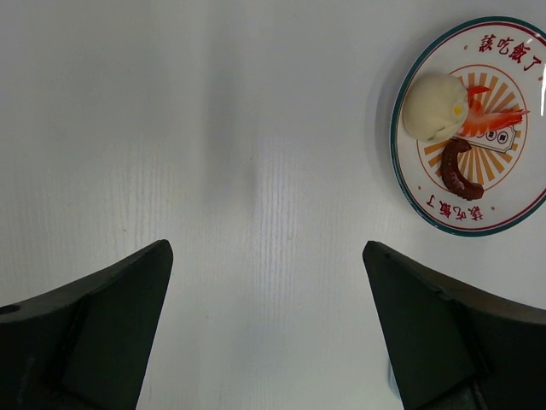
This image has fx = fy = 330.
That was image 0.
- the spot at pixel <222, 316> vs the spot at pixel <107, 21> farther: The spot at pixel <222, 316>
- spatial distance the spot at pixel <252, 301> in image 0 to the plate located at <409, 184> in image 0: 183 millimetres
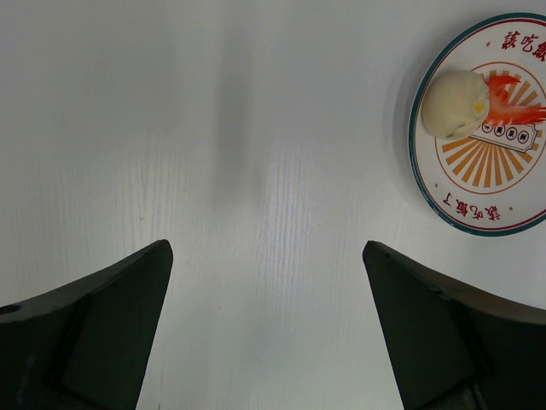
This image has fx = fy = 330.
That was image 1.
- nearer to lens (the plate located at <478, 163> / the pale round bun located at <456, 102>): The pale round bun
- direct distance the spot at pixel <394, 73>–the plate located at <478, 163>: 123 millimetres
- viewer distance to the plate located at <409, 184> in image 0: 308 millimetres
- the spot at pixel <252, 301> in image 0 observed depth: 313 millimetres
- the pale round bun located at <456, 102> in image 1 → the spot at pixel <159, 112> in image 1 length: 244 millimetres
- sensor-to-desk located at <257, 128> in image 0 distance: 286 millimetres
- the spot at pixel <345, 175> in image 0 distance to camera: 309 millimetres
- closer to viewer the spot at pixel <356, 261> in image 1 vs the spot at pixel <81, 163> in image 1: The spot at pixel <81, 163> in image 1
